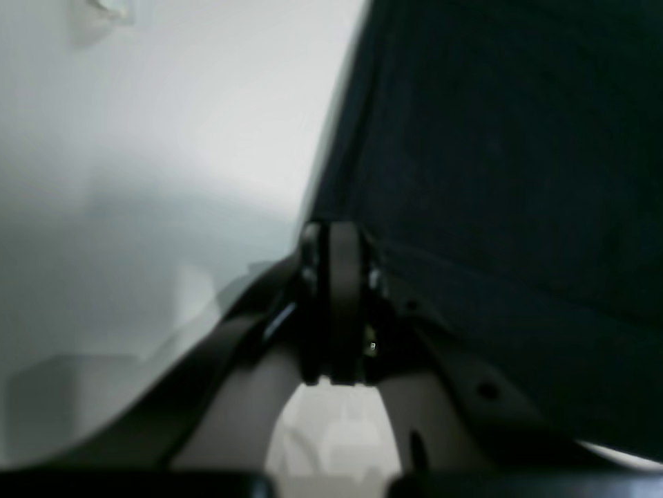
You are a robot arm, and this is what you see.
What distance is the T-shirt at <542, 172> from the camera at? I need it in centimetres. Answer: 19.0 cm.
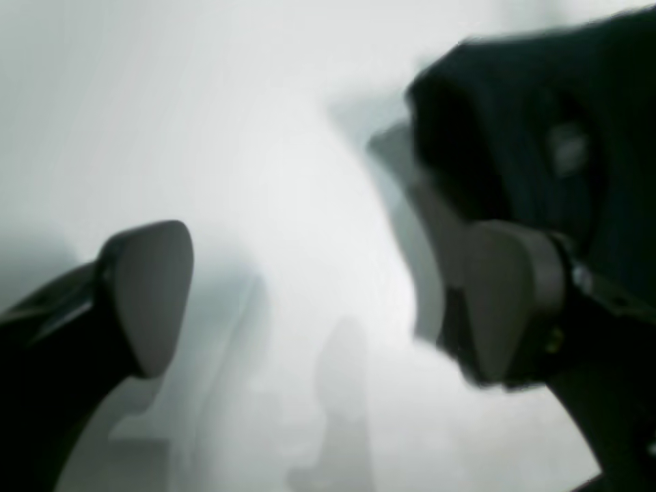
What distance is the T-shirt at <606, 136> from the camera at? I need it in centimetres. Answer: 17.3 cm.
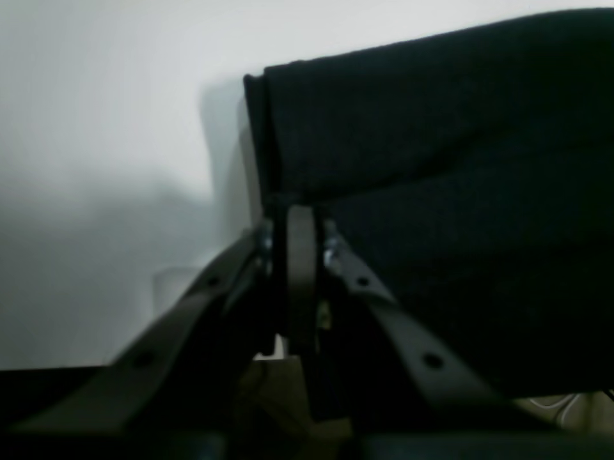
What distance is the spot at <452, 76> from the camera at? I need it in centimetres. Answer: 16.2 cm.
